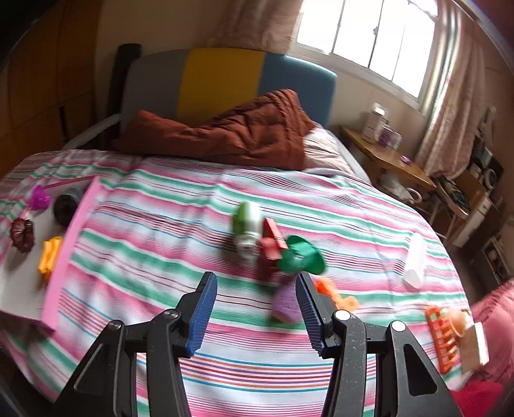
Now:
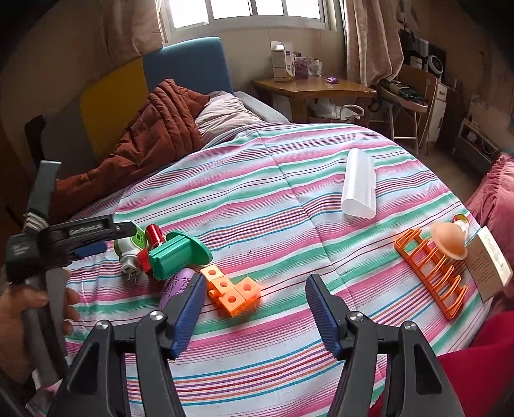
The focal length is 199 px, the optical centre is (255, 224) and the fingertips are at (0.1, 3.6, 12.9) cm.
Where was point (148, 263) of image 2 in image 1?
[275, 253]
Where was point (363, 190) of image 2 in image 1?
[418, 267]
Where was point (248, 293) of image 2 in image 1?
[352, 307]
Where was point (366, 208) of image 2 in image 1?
[418, 281]
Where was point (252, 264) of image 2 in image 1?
[347, 288]
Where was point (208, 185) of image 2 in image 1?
[315, 209]
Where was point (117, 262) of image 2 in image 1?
[218, 233]
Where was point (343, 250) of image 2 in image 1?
[399, 302]
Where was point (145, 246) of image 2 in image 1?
[259, 234]
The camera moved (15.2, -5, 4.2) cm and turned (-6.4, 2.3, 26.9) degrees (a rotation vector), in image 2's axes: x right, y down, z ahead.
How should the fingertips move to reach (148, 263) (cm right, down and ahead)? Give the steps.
Match in image 1: (275, 253)
Lens distortion: too large to triangulate
Estimated depth ≈ 21.2 cm
Right of the camera ≈ -13.0 cm
Down from the camera ≈ 4.8 cm
From the fingertips = (right, down, depth) − fingertips = (-13.0, 4.8, 21.2) − (0.1, 3.6, 12.9) = (-13.1, 1.2, 8.3) cm
Between the fingers? no
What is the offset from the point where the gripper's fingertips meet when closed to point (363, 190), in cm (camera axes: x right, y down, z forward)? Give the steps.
Match in image 1: (418, 267)
Lens distortion: too large to triangulate
Estimated depth ≈ 25.4 cm
Right of the camera ≈ 15.6 cm
Down from the camera ≈ -4.9 cm
From the fingertips = (right, down, depth) − fingertips = (15.6, -4.9, 25.4) − (0.1, 3.6, 12.9) = (15.5, -8.5, 12.5) cm
Between the fingers? no
